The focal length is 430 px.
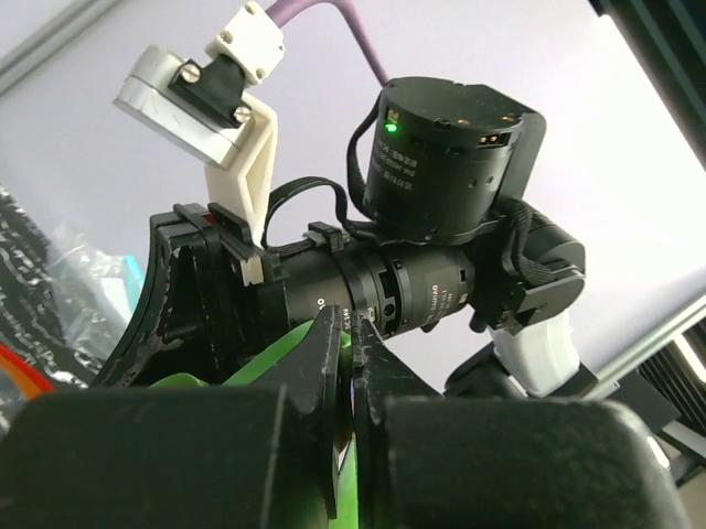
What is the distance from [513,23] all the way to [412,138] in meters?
0.703

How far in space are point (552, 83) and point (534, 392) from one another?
22.43 inches

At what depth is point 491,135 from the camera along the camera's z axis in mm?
155

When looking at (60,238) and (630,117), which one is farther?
(630,117)

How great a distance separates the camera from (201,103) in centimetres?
13.5

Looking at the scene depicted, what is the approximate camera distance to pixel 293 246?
7.52 inches

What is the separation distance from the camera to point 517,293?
0.700 ft

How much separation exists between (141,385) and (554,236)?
0.208 m

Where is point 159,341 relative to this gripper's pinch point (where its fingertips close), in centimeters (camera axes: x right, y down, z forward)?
(-6.7, 0.6, 0.2)

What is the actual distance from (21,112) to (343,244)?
776mm

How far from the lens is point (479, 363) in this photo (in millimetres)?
447

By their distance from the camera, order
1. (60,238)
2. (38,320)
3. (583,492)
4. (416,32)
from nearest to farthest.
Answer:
(583,492), (38,320), (60,238), (416,32)

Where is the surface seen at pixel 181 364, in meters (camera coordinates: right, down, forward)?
(-0.066, 0.036, 0.162)

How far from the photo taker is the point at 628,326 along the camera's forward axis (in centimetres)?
77.8

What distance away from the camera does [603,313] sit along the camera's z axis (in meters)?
0.773

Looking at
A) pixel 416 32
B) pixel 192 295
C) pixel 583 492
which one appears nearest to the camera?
pixel 583 492

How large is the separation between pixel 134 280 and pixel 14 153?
0.962 feet

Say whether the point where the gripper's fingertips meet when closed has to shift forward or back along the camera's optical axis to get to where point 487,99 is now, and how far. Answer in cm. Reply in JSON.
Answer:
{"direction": "forward", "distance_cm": 2.4}

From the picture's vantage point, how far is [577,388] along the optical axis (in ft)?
1.273

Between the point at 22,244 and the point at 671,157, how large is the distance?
1.039 metres

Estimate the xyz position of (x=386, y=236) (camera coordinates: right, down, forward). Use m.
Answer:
(0.014, -0.014, 0.192)

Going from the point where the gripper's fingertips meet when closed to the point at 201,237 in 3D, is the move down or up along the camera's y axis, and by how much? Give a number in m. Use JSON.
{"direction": "up", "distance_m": 0.030}

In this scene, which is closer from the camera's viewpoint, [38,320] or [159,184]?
[38,320]

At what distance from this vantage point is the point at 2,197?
2.041 ft

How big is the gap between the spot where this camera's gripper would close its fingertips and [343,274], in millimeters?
37

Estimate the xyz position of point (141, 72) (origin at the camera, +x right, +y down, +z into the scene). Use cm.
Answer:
(-6.5, -6.0, 13.0)

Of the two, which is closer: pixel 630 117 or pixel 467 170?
pixel 467 170
